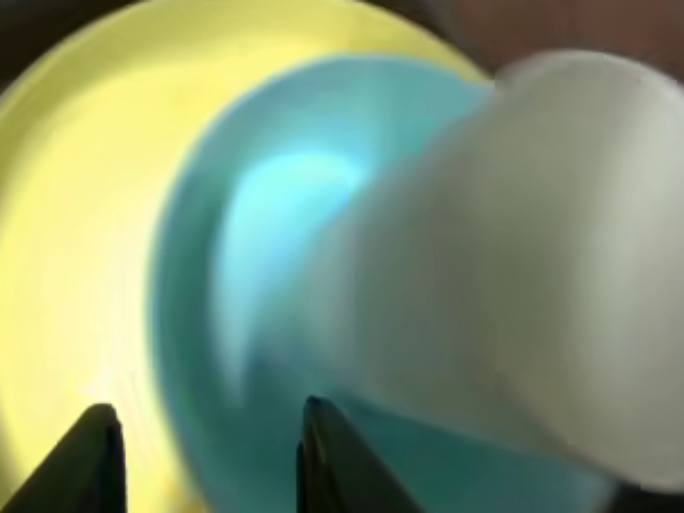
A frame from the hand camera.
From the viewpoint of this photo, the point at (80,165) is 18.7 centimetres away.
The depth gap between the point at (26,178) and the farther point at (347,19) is 3.9 centimetres.
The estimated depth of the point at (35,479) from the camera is 7.5 centimetres.
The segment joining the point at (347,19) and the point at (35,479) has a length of 17.4 centimetres.
